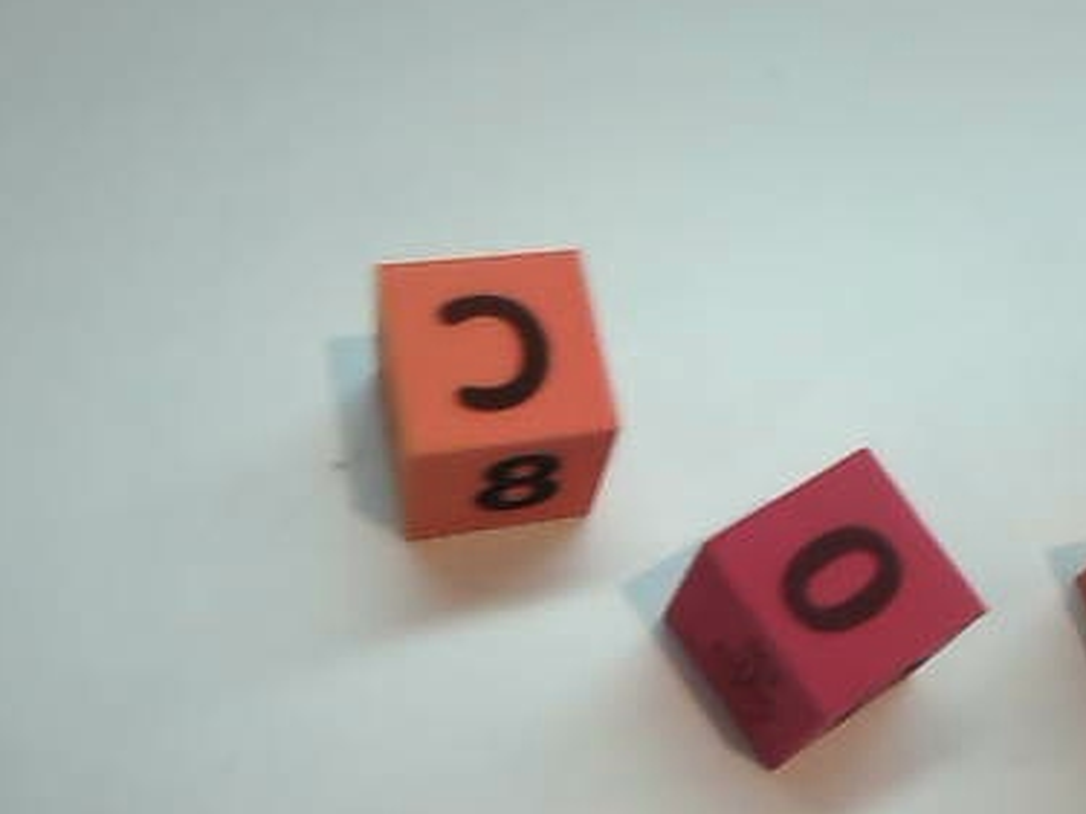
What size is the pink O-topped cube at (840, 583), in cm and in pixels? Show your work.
Actual size ≈ 6.8 cm
Endpoints: (707, 679), (923, 524)
Size in the image = sqrt((923 - 707)^2 + (679 - 524)^2) = 266 px
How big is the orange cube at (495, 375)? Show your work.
Actual size ≈ 6.7 cm
Endpoints: (480, 260), (516, 524)
Size in the image = sqrt((516 - 480)^2 + (524 - 260)^2) = 266 px
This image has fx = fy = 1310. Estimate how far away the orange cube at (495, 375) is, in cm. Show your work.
Depth = focal length * actual size / size in the image = 1310 * 6.7 / 266 = 33.0 cm
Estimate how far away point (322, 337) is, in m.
0.36
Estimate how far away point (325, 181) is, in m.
0.38
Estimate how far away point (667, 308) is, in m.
0.39
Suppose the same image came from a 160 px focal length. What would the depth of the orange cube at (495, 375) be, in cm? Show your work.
Depth = focal length * actual size / size in the image = 160 * 6.7 / 266 = 4.0 cm
